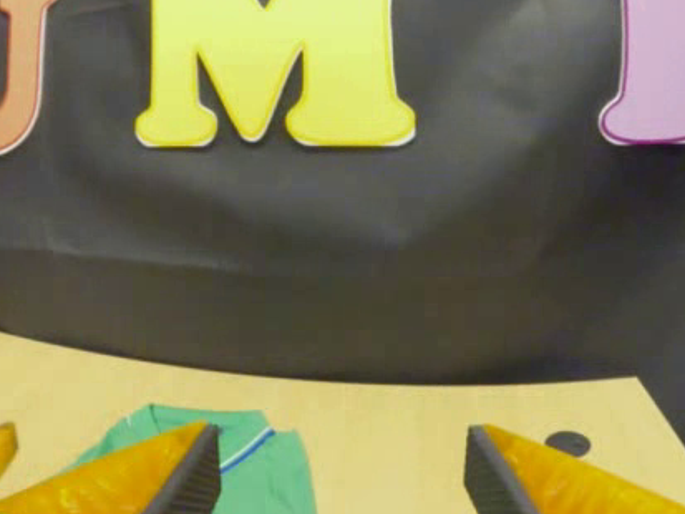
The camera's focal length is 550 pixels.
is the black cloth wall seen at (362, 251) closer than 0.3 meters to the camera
Nope.
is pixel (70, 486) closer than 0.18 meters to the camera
Yep.
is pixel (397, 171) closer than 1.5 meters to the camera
Yep.
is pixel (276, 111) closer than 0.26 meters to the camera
Nope.
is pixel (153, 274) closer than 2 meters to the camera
Yep.
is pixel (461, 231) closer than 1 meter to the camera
Yep.
